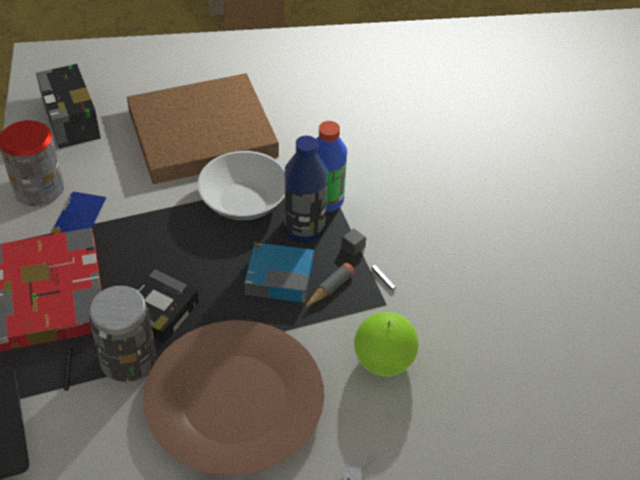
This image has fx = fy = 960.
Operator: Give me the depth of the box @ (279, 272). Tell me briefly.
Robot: Looks like 1.31 m.
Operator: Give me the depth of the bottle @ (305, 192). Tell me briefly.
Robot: Looks like 1.31 m.
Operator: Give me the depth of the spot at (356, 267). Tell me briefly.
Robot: Looks like 1.36 m.
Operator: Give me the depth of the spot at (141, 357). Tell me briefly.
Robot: Looks like 1.19 m.
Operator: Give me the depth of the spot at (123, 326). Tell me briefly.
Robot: Looks like 1.14 m.
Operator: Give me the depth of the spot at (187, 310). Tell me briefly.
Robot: Looks like 1.29 m.
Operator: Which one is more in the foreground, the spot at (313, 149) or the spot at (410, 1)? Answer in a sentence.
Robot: The nearer one is the spot at (313, 149).
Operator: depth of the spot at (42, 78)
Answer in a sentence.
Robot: I'd say 1.51 m.
